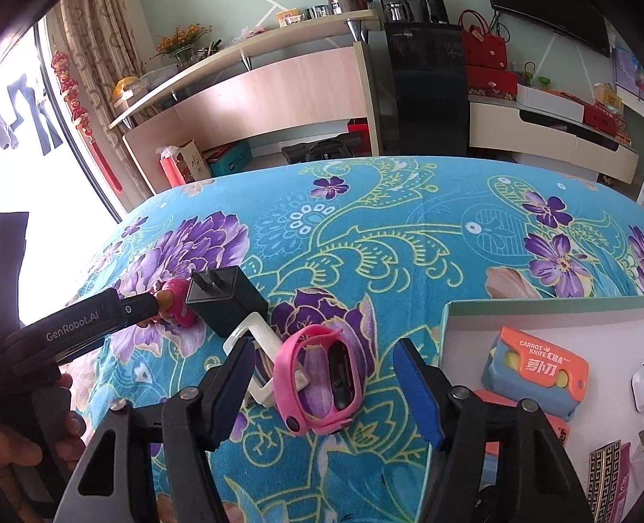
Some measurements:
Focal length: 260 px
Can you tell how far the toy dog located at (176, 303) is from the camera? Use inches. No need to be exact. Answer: 7in
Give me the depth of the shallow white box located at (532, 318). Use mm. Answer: 118mm
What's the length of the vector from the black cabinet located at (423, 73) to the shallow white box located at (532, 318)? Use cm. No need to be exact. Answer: 110cm
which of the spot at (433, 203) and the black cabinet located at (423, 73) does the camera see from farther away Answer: The black cabinet located at (423, 73)
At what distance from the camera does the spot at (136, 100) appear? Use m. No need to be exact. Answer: 0.89m
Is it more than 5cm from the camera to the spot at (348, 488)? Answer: Yep
